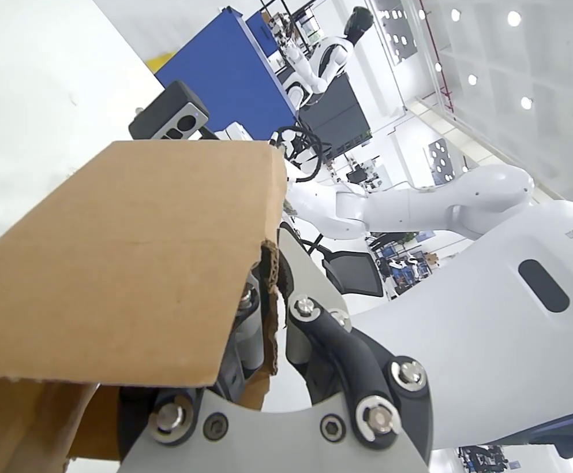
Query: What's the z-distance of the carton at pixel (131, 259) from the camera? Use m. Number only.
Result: 0.073
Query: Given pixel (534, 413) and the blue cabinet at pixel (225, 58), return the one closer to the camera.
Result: pixel (534, 413)
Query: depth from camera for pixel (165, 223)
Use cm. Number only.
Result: 8.4
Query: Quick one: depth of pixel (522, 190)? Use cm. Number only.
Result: 44.8
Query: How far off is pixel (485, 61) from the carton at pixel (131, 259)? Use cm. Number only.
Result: 655.8
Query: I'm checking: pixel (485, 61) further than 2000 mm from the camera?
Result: yes
